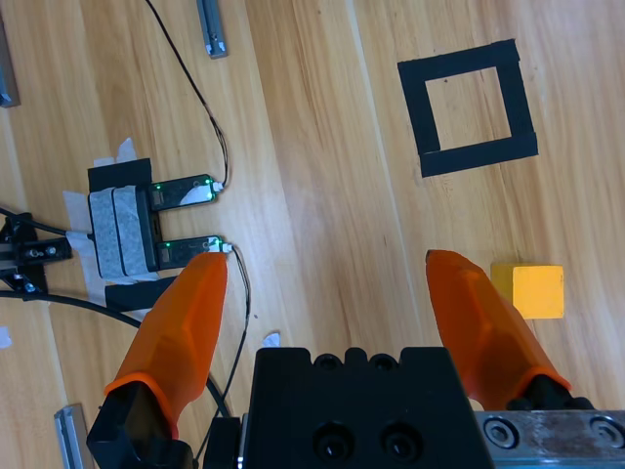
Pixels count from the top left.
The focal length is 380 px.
Operator: Which has more distance from the camera: the spot at <314, 379> or the spot at <397, 277>?
a) the spot at <314, 379>
b) the spot at <397, 277>
Robot: b
Operator: Report the depth value at the spot at <146, 298>.
a) 332 millimetres
b) 473 millimetres
Robot: a
Operator: am i right that the spot at <193, 445> is further from camera than the spot at <364, 436>
a) Yes
b) No
Robot: a
Operator: What depth would a depth sensor at the camera report for the spot at <609, 225>?
a) 533 millimetres
b) 326 millimetres
c) 200 millimetres
d) 871 millimetres
Robot: b
Operator: How far is the spot at <571, 278> from me, looking through this camera?
a) 229 millimetres
b) 468 millimetres
c) 327 millimetres
Robot: c
Operator: Using depth, how far is the spot at <314, 379> from the spot at <364, 436>?
Robot: 15 millimetres
